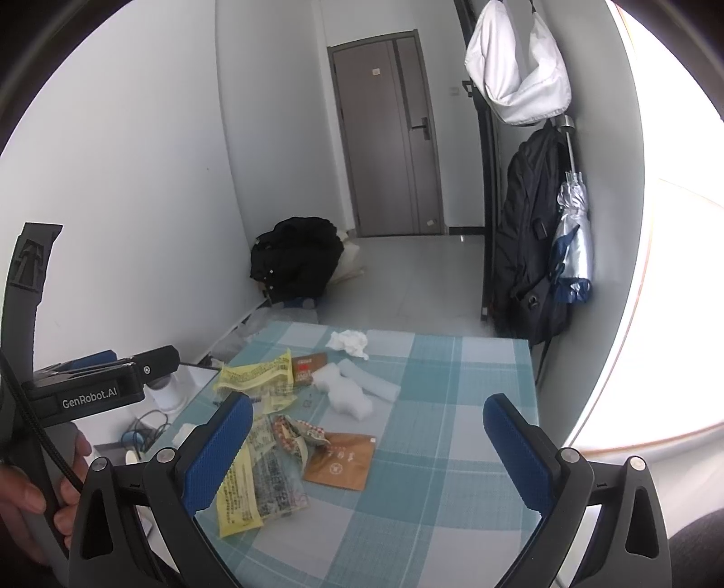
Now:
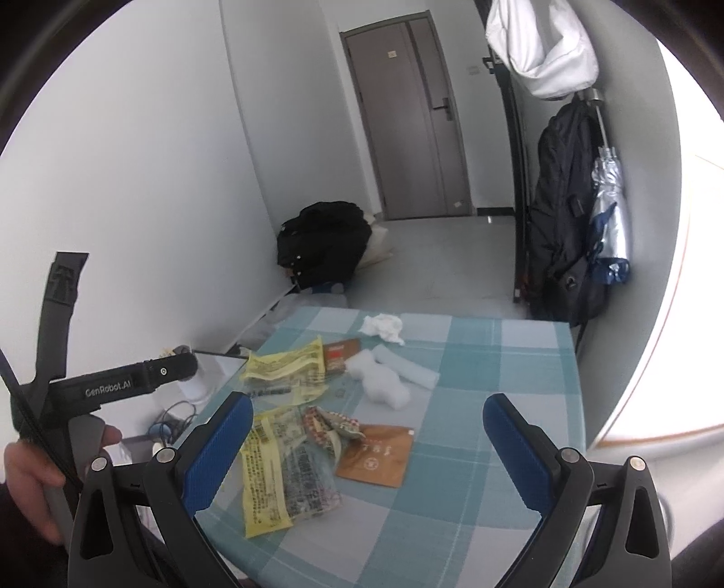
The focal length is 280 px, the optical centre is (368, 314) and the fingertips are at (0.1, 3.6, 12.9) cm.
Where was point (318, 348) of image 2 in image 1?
[288, 361]
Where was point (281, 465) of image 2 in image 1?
[252, 469]
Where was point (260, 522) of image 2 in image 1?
[234, 522]
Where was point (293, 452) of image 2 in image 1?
[264, 457]
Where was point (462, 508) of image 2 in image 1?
[421, 510]
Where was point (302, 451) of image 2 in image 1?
[272, 456]
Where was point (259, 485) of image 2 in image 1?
[232, 487]
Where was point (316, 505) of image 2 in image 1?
[285, 506]
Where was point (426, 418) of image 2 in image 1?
[388, 427]
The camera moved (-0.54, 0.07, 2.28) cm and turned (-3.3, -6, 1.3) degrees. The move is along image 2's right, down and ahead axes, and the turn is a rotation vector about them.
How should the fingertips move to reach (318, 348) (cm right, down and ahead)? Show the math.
Same point in image 1: (288, 361)
Lens distortion: small
Without the rotation = (288, 361) rotated by (3.3, 6, -1.3) degrees = (320, 345)
Shift in y = 345 - 348 = -3 px, too small to triangulate
Depth by eye ≈ 36.1 cm
Right of the camera ≈ -6.6 cm
Down from the camera ≈ 4.5 cm
From the fingertips = (right, down, depth) - fingertips = (-6.6, 4.5, 36.1) - (0.1, 3.6, 12.9) = (-6.7, 0.9, 23.2) cm
Is that point where the fingertips would close? no
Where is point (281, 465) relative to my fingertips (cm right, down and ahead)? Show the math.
Same point in image 1: (252, 469)
Lens distortion: too large to triangulate
Depth by eye ≈ 23.1 cm
Right of the camera ≈ -8.4 cm
Down from the camera ≈ 14.5 cm
From the fingertips = (right, down, depth) - fingertips = (-8.4, 14.5, 23.1) - (0.1, 3.6, 12.9) = (-8.5, 10.9, 10.2) cm
Is that point where the fingertips would close? no
